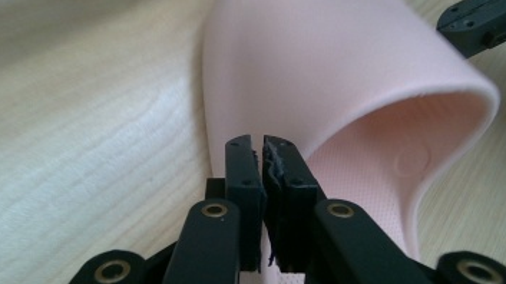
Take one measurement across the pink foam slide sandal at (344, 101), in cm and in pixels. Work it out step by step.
True span ≈ 13.2 cm
Edge pixels: (204, 43), (463, 151)
Span in pixels = √((463 - 204)² + (151 - 43)²) = 281 px
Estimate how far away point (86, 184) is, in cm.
13.0
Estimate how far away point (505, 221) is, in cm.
21.6
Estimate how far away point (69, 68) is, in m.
0.142
